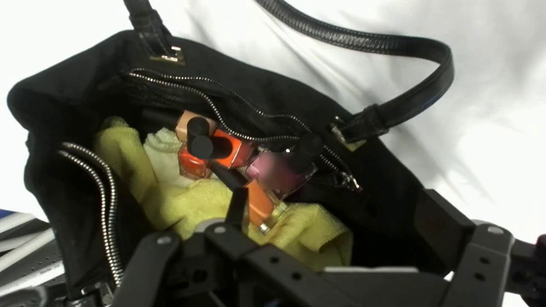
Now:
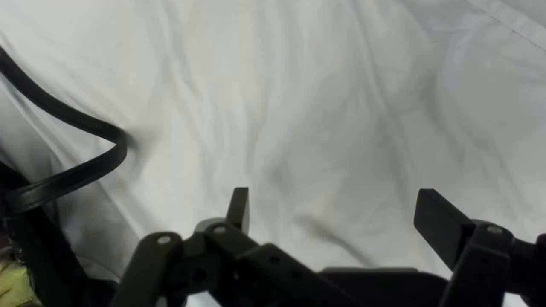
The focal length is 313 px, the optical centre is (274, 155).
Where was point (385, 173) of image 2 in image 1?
out of view
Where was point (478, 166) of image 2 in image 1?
out of view
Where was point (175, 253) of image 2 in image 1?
on the gripper
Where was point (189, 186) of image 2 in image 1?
[487, 94]
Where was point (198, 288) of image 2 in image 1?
on the gripper
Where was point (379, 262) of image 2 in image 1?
out of view
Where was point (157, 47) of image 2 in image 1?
out of view
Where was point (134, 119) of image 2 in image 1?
[418, 24]
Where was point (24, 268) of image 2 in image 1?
[321, 207]
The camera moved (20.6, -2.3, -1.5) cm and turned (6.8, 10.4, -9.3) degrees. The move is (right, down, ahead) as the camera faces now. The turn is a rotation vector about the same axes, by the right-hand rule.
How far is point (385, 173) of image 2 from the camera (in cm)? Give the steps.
Same point in image 1: out of view, so can't triangulate
Estimated depth: about 26.8 cm
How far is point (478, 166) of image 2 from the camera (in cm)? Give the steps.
Same point in image 1: out of view, so can't triangulate
Estimated depth: about 25.8 cm
